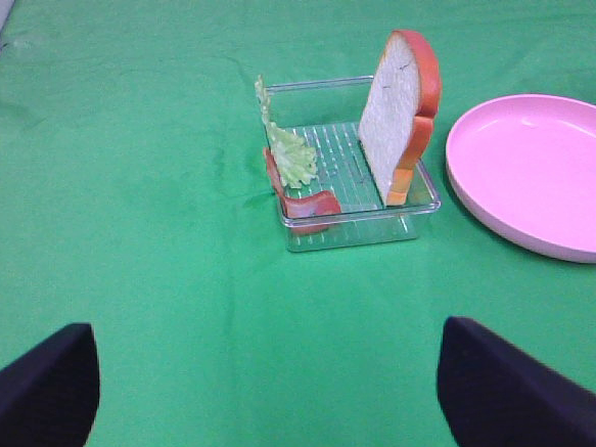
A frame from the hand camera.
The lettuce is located 40.1 cm from the end effector's fingertips.
